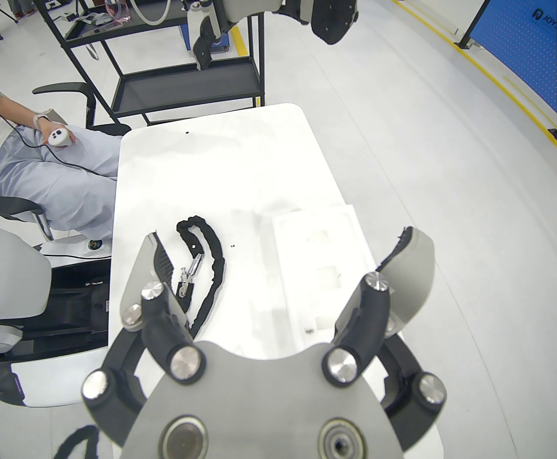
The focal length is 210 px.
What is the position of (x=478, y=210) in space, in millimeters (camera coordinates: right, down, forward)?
(1296, -75, 1216)

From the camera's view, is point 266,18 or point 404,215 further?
point 266,18

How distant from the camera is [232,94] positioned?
40.61 inches

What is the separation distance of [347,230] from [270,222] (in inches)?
7.34

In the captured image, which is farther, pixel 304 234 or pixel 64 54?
pixel 64 54

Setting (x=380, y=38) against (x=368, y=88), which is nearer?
(x=368, y=88)

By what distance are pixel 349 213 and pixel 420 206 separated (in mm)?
1028

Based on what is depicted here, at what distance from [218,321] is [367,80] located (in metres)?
2.176

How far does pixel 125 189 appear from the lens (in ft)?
1.843

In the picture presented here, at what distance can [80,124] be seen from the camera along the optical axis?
5.161 feet

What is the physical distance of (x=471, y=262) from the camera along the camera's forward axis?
1.076 m

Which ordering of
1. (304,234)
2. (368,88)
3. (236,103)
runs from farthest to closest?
(368,88) → (236,103) → (304,234)

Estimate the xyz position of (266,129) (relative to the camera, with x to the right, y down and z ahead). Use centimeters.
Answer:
(-1.7, -29.4, 65.5)

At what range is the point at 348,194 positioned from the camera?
4.104 ft

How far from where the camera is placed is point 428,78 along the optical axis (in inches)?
71.00

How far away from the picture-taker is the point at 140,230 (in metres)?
0.513

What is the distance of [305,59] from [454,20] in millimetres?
2112

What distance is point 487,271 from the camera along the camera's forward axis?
1054 mm

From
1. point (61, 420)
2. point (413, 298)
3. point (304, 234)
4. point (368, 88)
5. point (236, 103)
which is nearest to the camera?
point (413, 298)

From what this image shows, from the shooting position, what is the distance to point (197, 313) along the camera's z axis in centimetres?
43.7

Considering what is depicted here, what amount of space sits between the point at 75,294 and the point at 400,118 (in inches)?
86.09

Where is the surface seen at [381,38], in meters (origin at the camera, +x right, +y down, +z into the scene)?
(1.207, -2.017, 2.105)

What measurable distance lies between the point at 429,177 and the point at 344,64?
4.328ft
